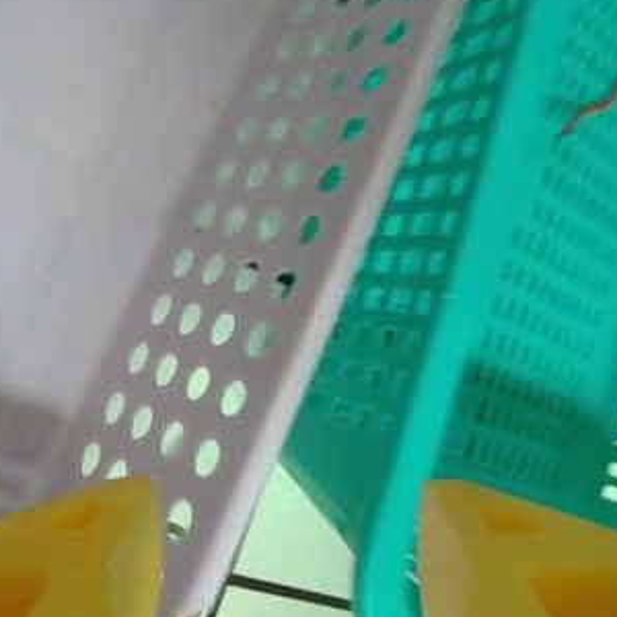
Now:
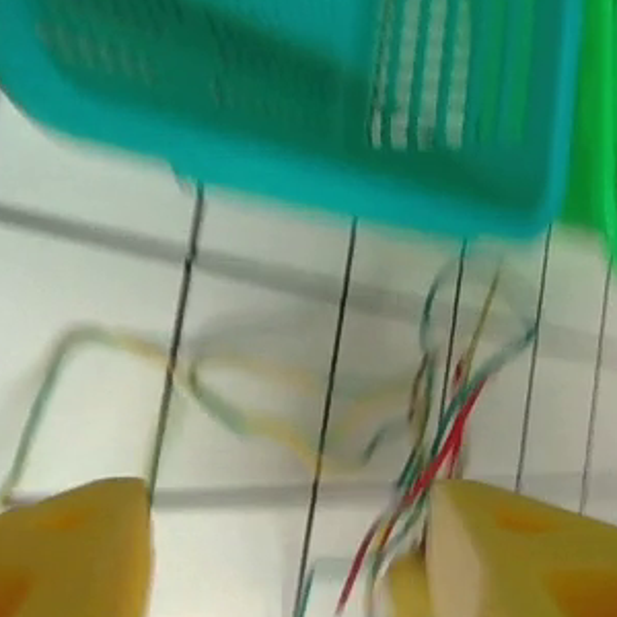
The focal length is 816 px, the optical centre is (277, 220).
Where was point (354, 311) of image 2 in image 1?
out of view
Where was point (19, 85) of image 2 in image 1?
out of view
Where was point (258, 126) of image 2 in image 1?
[498, 471]
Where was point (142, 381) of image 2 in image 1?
out of view
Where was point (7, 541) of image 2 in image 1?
on the gripper
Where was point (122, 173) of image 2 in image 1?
hidden
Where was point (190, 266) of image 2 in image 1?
hidden
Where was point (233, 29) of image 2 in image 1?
[492, 373]
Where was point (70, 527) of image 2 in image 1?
on the gripper
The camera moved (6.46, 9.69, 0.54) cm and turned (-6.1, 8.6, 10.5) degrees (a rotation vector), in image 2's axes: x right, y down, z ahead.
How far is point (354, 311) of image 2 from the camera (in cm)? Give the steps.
Same point in image 1: out of view, so can't triangulate
Depth by eye ≈ 41.6 cm
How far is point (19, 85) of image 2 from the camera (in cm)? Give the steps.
Same point in image 1: out of view, so can't triangulate
Depth by eye ≈ 17.6 cm
